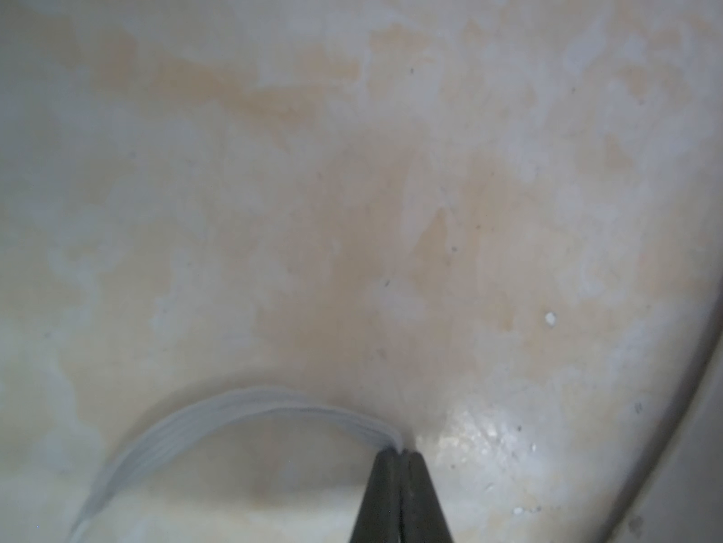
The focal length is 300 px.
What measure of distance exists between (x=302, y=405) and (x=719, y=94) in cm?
13.8

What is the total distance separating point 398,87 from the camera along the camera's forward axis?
7.6 centimetres

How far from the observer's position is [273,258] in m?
0.081

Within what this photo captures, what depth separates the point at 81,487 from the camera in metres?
0.090

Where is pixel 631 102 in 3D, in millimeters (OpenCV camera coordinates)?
(71, -41, 75)

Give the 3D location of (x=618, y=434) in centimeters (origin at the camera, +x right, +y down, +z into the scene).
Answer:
(8.3, 4.9, 8.7)

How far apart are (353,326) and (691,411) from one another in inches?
4.28

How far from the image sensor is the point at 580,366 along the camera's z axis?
8.4 centimetres

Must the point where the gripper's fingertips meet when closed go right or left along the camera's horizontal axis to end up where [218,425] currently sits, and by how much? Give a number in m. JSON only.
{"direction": "left", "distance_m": 0.048}

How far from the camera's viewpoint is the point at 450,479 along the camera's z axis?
89mm

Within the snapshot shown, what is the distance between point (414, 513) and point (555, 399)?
54mm

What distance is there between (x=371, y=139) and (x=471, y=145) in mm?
26

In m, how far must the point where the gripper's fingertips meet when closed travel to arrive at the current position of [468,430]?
0.026

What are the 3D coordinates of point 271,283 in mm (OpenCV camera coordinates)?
(-23, 3, 82)

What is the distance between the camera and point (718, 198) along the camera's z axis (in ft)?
0.255

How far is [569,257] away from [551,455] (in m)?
0.059

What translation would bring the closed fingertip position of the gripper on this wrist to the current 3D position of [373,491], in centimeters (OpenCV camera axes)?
(-0.7, -0.6, -2.2)

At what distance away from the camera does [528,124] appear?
0.076 metres

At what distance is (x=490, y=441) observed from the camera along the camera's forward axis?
3.43 inches

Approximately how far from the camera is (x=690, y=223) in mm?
79

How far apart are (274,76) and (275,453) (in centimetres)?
9.2
